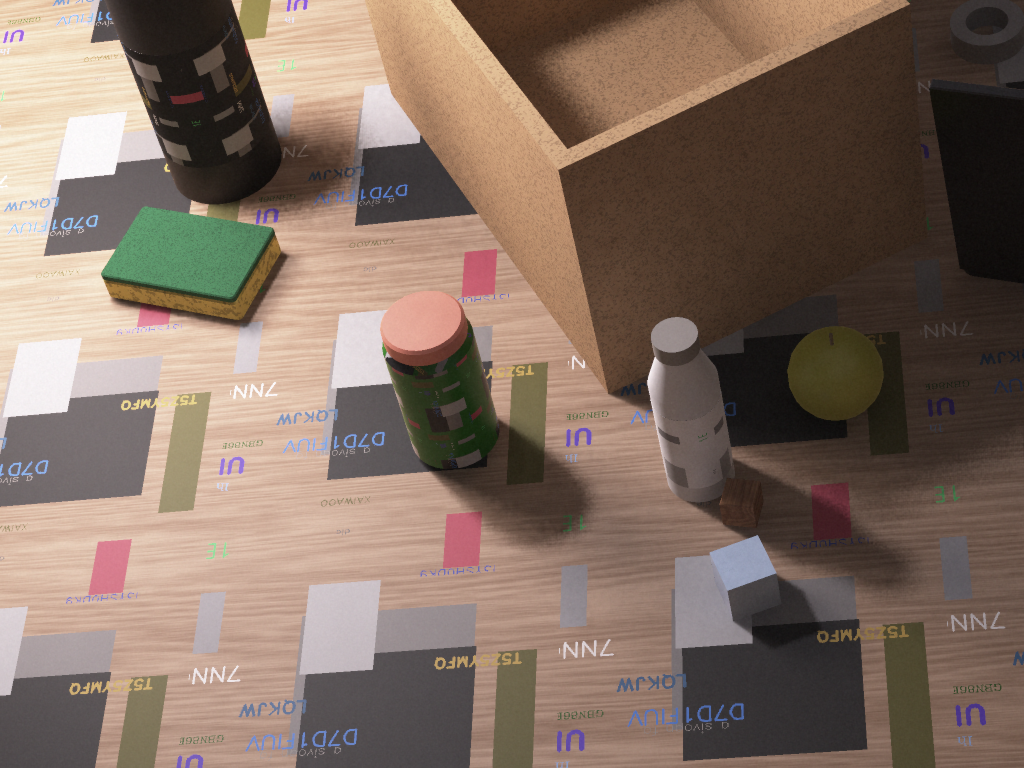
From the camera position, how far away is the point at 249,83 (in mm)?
1920

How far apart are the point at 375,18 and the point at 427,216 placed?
159 mm

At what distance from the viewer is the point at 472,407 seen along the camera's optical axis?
1711 mm

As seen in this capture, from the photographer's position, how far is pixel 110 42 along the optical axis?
2.126 meters

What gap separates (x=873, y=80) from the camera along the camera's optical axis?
1.688 meters

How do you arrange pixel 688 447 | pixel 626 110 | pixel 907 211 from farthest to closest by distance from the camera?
1. pixel 626 110
2. pixel 907 211
3. pixel 688 447

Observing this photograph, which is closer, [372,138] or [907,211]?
[907,211]

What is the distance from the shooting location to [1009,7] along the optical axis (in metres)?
1.934

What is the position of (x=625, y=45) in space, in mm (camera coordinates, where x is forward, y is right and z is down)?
(2006, 90, -267)

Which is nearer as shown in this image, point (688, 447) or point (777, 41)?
point (688, 447)

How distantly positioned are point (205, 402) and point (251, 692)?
26.4 centimetres

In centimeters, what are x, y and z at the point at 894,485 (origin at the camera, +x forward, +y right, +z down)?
(167.8, 25.3, 6.7)

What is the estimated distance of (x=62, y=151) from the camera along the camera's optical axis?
2.046 metres

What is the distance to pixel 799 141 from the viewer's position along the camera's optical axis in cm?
169.4

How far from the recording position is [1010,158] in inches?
64.68

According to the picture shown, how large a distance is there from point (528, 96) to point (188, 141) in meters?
0.269

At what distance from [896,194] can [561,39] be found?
36.9 centimetres
